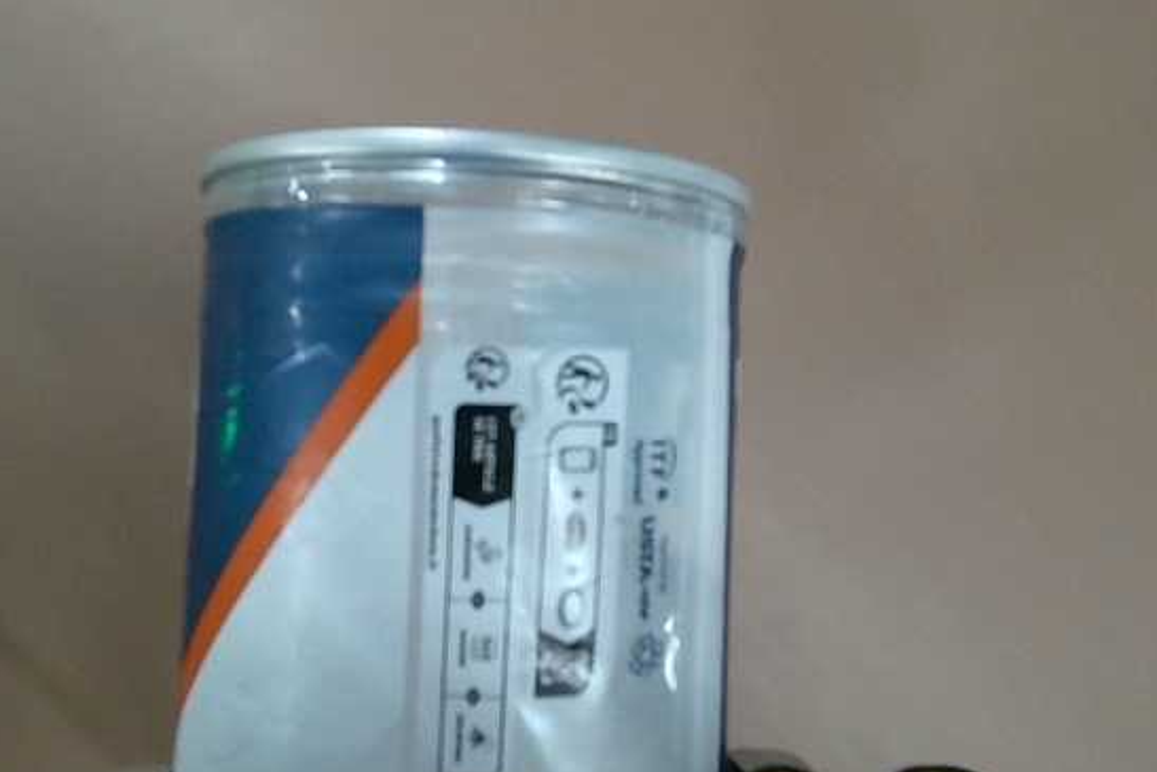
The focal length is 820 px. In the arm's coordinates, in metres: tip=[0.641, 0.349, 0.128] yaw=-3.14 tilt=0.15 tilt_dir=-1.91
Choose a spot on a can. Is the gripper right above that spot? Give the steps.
Can: at (455, 663)
Spot straight below the gripper: (477, 570)
Gap right in the picture ≈ -0.002 m
Gap up in the picture ≈ 0.028 m (measured in the arm's xy plane; from this camera angle, the point appears below the landing spot)
Picture right, in the arm's axes = (cos(yaw), sin(yaw)) = (cos(-3.14), sin(-3.14)) = (-1.000, -0.002)
Picture up, in the arm's axes = (-sin(yaw), cos(yaw)) = (0.002, -1.000)
Move = gap right · picture right + gap up · picture up = -0.002 · (-1.000, -0.002) + 0.028 · (0.002, -1.000) = (0.002, -0.028) m
Goal = tip + move = (0.641, 0.349) + (0.002, -0.028) = (0.643, 0.321) m
Distance to move = √(0.002² + (-0.028)²) = 0.028 m
Lined up (within 0.02 m)? 0.028 ≥ 0.02, so no
